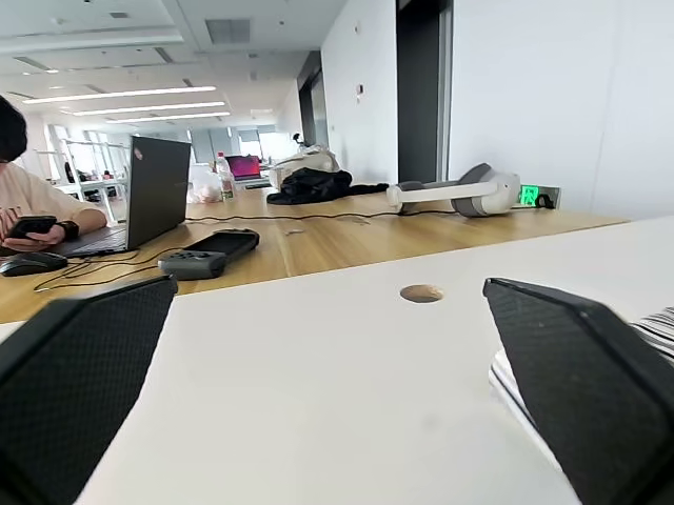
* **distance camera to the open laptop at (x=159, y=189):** 751 mm.
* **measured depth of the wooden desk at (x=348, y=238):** 638 mm.
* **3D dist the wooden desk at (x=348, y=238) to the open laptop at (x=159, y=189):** 470 mm.
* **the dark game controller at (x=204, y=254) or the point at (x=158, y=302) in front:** The point at (x=158, y=302).
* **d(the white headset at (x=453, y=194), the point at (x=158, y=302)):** 676 mm.
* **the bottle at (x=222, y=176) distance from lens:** 1466 mm.
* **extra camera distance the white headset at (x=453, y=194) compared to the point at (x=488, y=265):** 246 mm.
